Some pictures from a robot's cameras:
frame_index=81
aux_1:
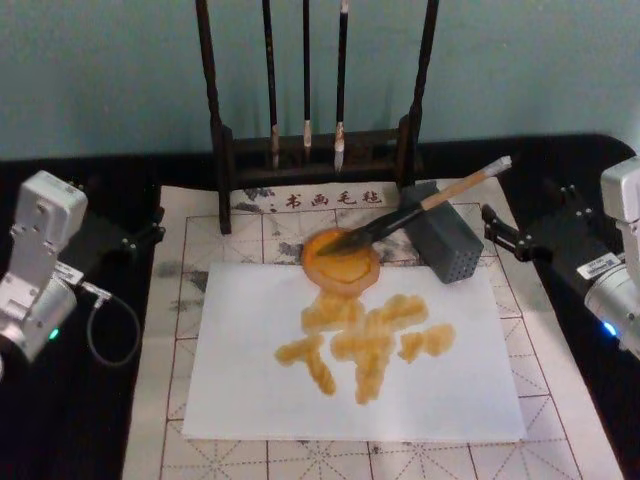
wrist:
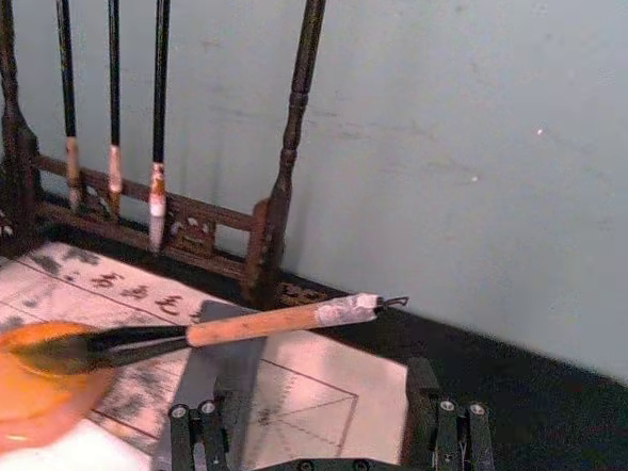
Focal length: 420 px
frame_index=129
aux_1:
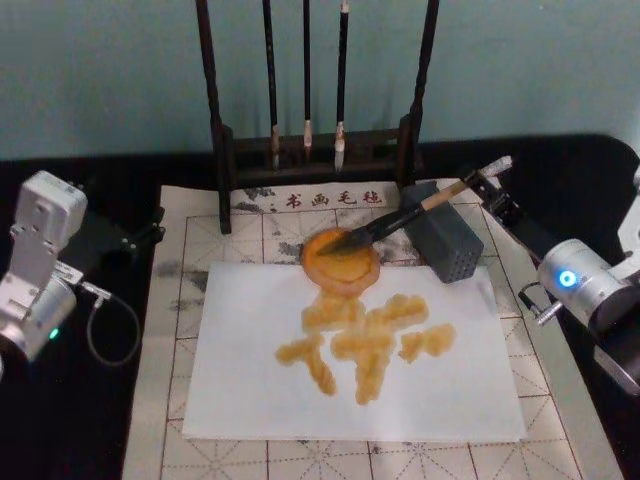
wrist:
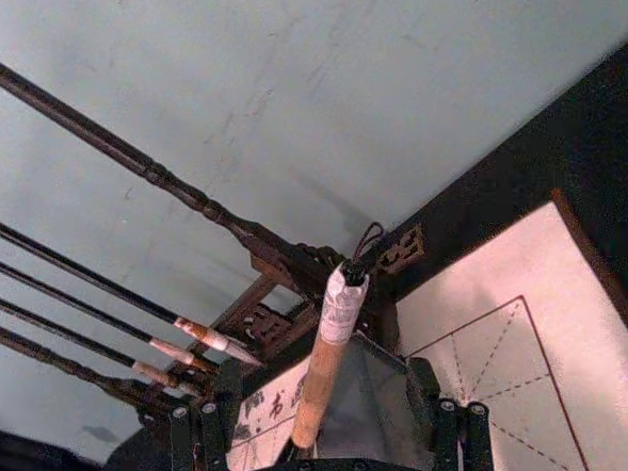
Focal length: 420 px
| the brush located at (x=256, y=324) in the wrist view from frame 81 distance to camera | 234 mm |
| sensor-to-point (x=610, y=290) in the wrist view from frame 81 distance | 388 mm |
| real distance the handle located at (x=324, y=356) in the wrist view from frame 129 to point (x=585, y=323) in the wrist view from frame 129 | 132 mm |
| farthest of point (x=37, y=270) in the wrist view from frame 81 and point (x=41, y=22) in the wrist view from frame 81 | point (x=41, y=22) in the wrist view from frame 81 |
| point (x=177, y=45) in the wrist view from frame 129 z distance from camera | 310 mm |
